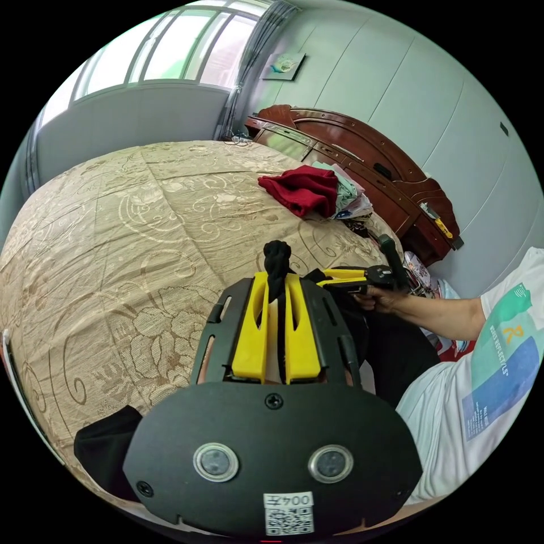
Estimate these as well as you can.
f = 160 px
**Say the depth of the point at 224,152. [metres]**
Depth: 0.988 metres.

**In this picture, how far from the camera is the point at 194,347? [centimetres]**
24.2 centimetres.

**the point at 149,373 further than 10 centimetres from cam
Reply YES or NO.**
YES

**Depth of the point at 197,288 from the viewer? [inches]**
About 12.3 inches.

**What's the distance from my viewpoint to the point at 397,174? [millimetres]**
Somewhere near 871 millimetres.

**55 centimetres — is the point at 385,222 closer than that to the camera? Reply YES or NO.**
NO

